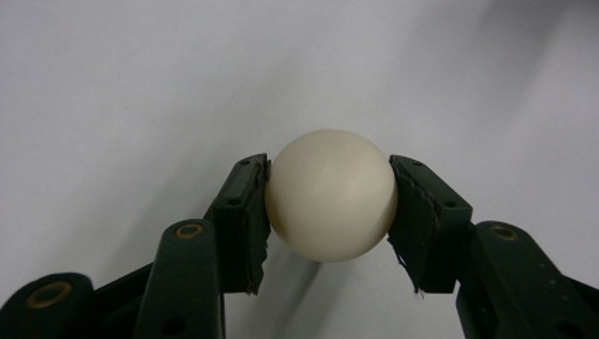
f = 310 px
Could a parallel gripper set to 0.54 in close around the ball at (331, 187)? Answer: No.
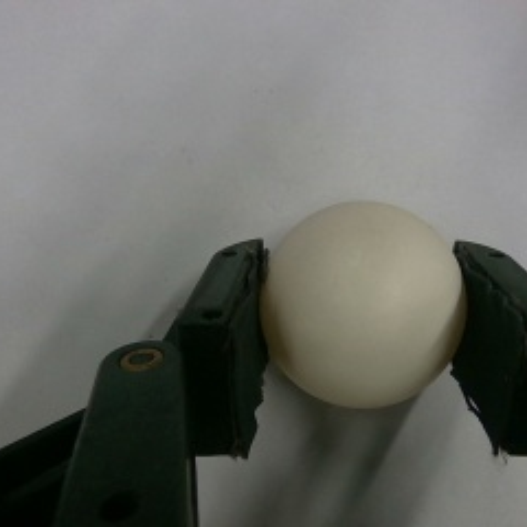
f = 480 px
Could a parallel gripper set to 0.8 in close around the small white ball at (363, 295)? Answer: No.
